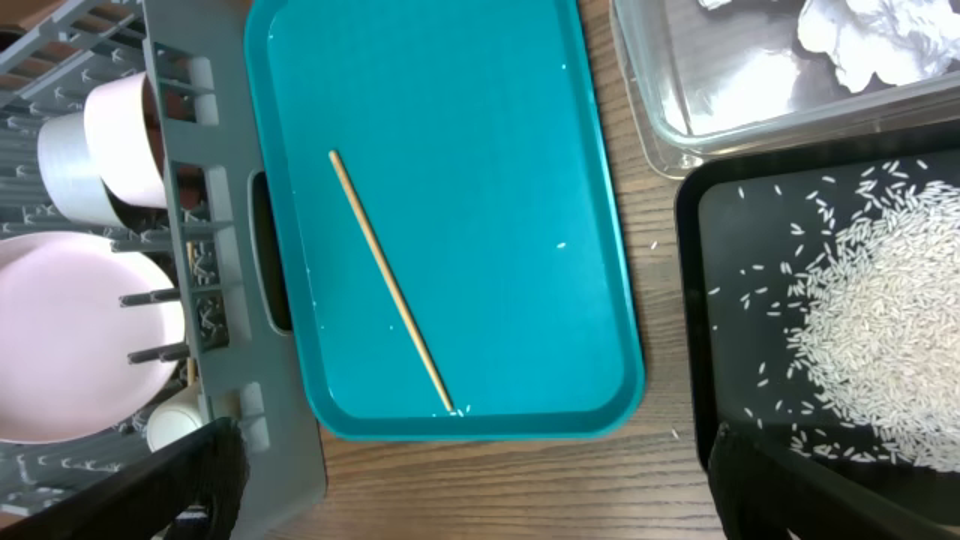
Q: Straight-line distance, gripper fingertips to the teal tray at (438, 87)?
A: roughly 32.6 centimetres
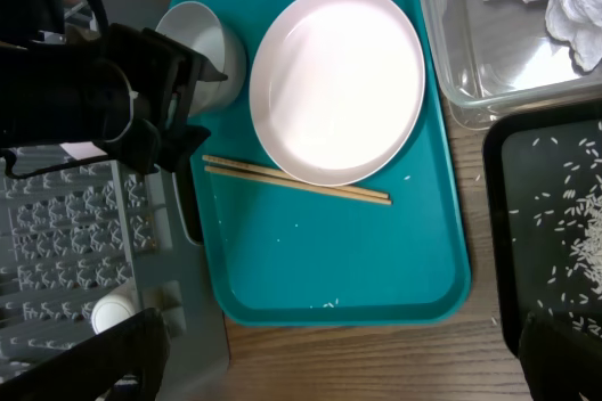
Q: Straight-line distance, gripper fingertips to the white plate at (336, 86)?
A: roughly 30.3 centimetres
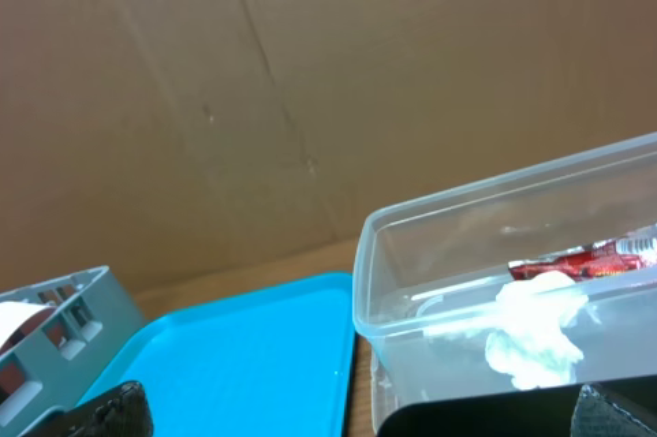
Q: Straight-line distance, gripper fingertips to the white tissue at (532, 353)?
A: roughly 20.5 centimetres
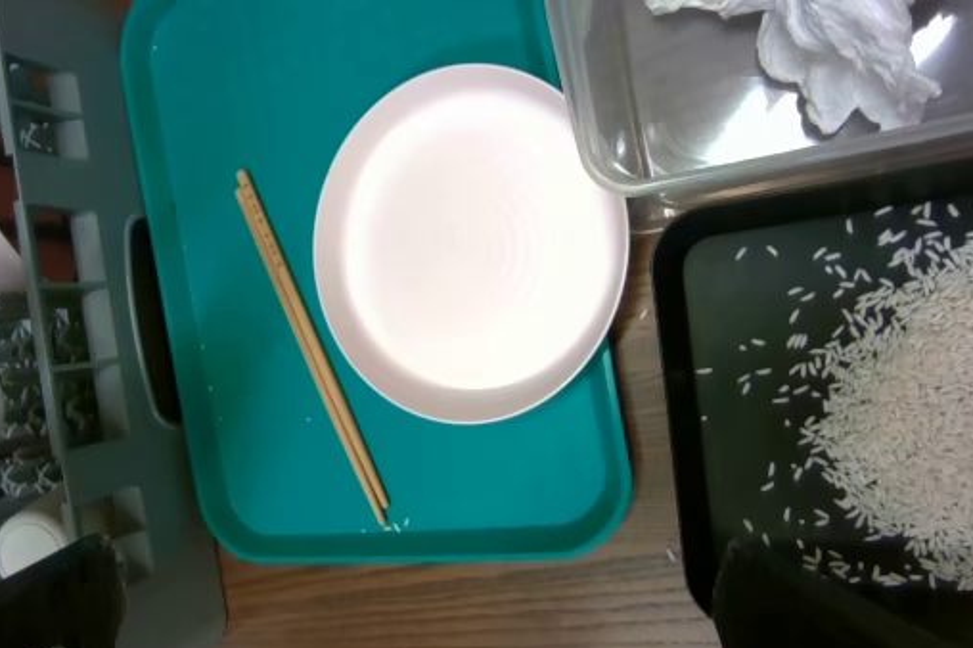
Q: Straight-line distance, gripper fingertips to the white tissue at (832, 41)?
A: roughly 25.0 centimetres
